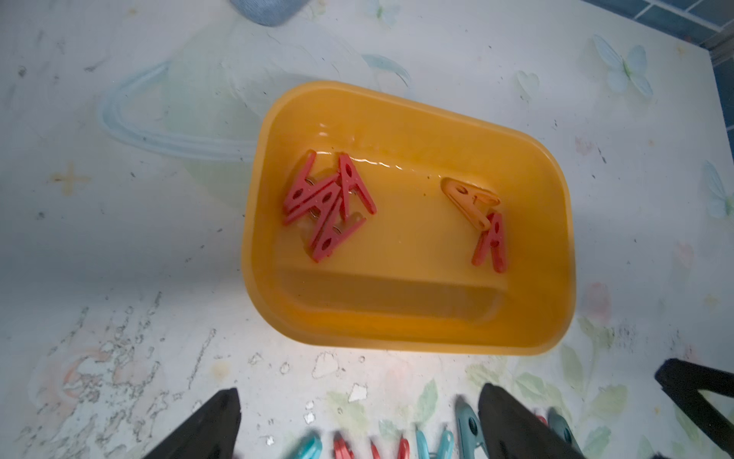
To be level with the red clothespin located at 490,243, the gripper must still advance 17 centimeters.
With respect to the gripper tips, the lateral displacement of the red clothespin located at 490,243 is 13 centimeters right.
